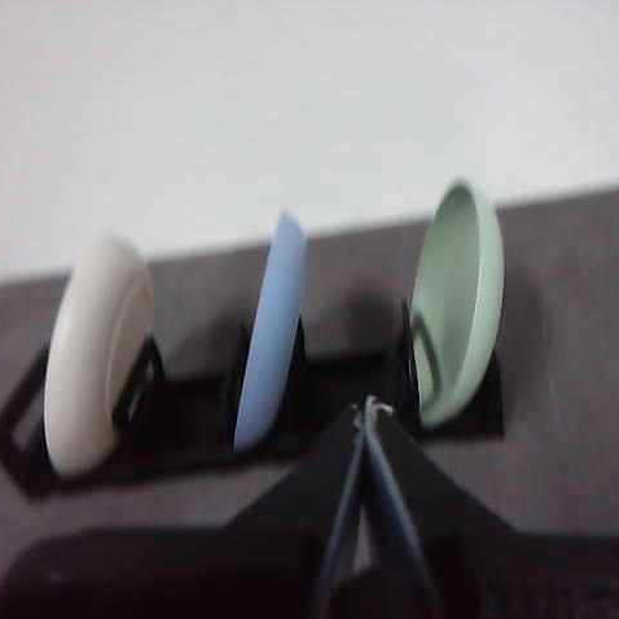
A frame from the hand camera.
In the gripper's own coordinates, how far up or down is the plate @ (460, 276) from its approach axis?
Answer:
Down by 8.1 cm.
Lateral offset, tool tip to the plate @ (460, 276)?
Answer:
Right by 7.5 cm.
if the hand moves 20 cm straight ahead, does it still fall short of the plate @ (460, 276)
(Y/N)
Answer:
Y.
